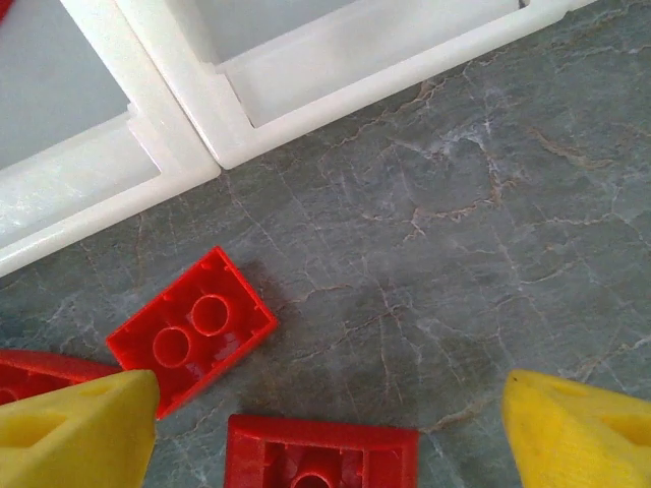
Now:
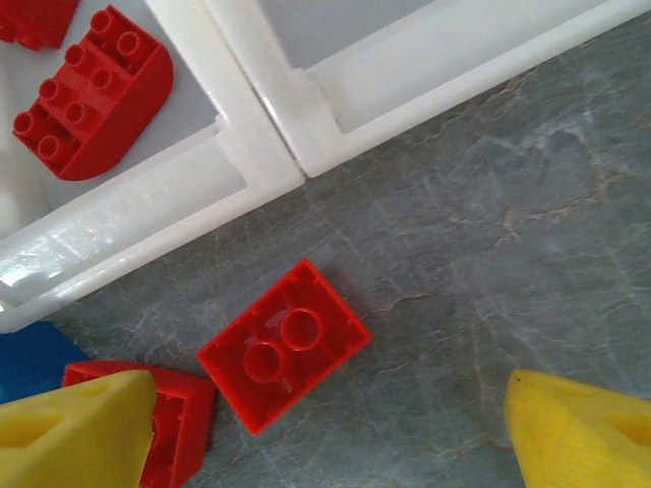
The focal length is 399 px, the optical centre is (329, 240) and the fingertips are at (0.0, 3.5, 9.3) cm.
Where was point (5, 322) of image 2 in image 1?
out of view
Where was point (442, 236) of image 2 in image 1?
[355, 231]
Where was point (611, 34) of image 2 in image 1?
[508, 55]
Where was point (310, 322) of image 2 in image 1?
[220, 308]
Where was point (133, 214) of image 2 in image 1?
[45, 196]
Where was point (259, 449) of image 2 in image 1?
[171, 439]
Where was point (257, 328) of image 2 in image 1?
[168, 314]
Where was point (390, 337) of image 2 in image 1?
[303, 327]
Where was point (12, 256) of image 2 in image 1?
out of view
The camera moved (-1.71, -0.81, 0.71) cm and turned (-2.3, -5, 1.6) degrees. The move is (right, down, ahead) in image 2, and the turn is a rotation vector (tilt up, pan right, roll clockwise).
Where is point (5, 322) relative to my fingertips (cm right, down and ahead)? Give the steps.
Match in image 1: out of view, so can't triangulate
Depth by eye ≈ 13.2 cm
Right of the camera ≈ -10.9 cm
Down from the camera ≈ 2.8 cm
Offset = (right, down, depth) - fingertips = (-10.9, 2.8, 13.2) - (0.0, 3.5, 9.3) = (-10.9, -0.7, 3.9) cm
Between the fingers? no
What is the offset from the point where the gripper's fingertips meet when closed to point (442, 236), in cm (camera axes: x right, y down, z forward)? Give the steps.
Match in image 1: (355, 231)
Lens distortion: small
With the camera's turn undone = (355, 231) rotated by (2.3, 5, -1.6) degrees = (390, 214)
Shift in x = 390 - 442 = -52 px
Pixels from centre = 390 - 329 = 61 px
Depth = (focal length · move right - pixels from centre · move ahead) / shift = (399 · (-1.71) - 61 · 0.71) / (-52) = (-682.29 - 43.31) / (-52) = -725.6 / (-52) = 14.0 cm
Right of the camera = (x - centre x) · depth / focal length = (442 - 329) · 14.0 / 399 = 4.0 cm
Down from the camera = (y - centre y) · depth / focal length = (236 - 240) · 14.0 / 399 = -0.1 cm
Offset = (right, down, depth) - fingertips = (4.0, -0.1, 14.0) - (0.0, 3.5, 9.3) = (4.0, -3.6, 4.7) cm
Between the fingers? no
